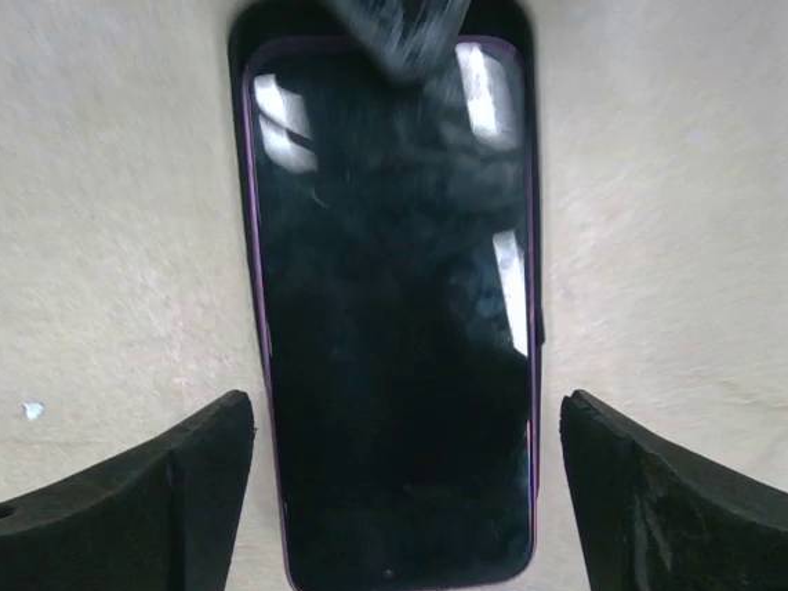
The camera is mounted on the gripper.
finger-to-phone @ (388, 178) gap: 6 cm
